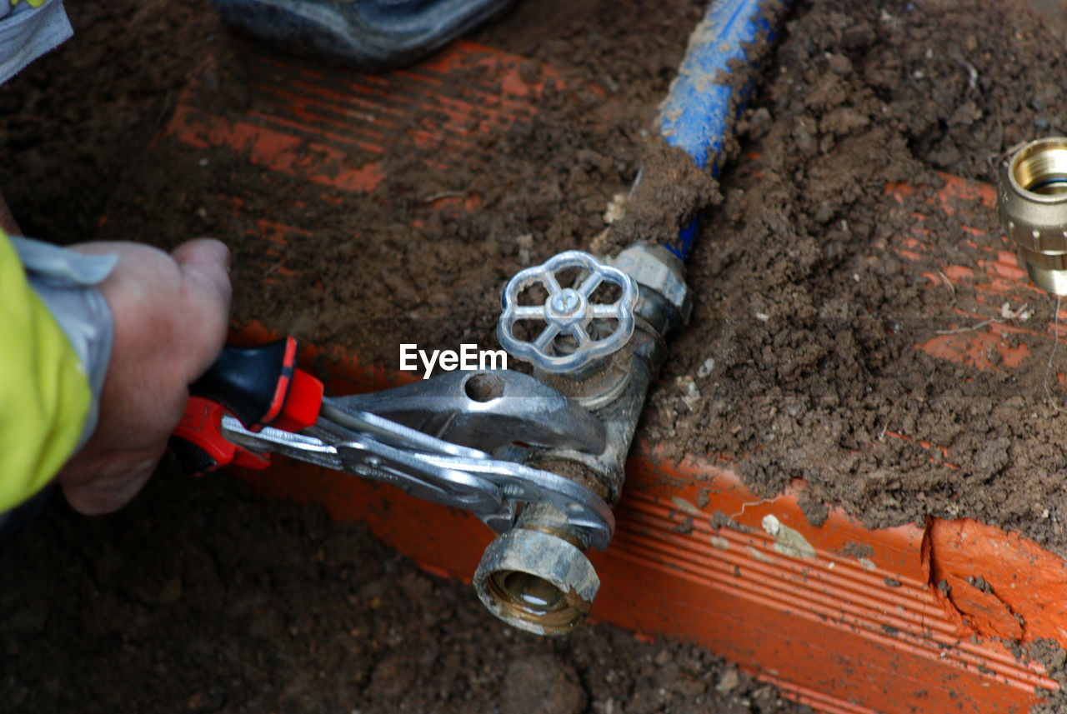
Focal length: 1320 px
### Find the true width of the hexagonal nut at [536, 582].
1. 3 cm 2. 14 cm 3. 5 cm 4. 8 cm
3

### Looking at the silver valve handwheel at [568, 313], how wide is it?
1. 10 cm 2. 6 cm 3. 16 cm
2

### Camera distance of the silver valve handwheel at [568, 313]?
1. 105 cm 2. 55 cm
2

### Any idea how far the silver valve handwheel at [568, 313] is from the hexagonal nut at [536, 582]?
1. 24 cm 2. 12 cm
2

